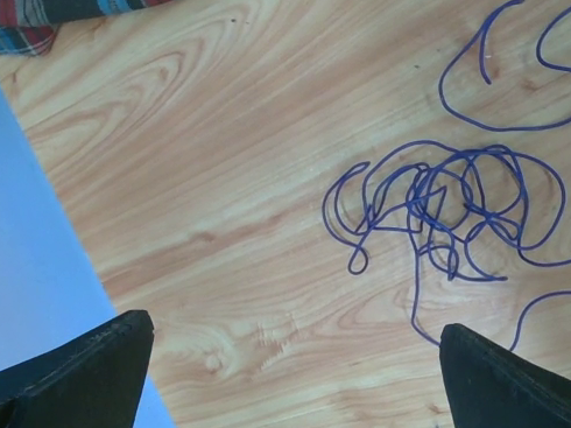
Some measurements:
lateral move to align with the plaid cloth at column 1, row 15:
Left by 20 centimetres
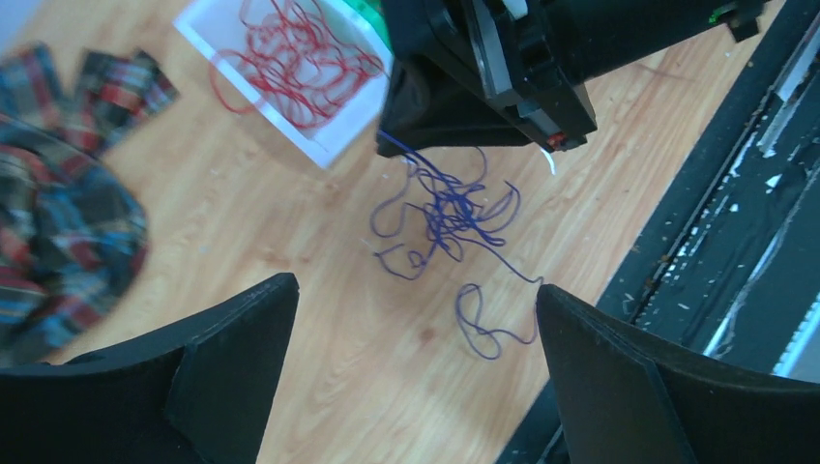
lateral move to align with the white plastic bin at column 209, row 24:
Left by 20 centimetres
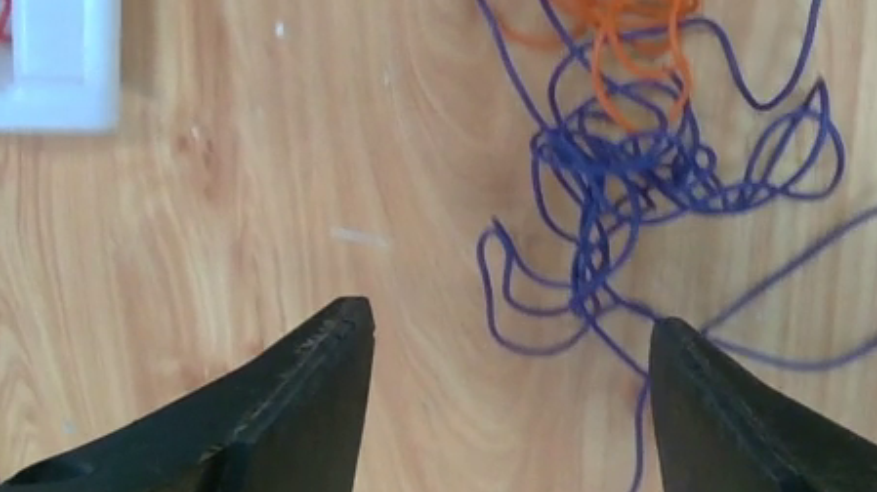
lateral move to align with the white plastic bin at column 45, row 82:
Left by 14 centimetres
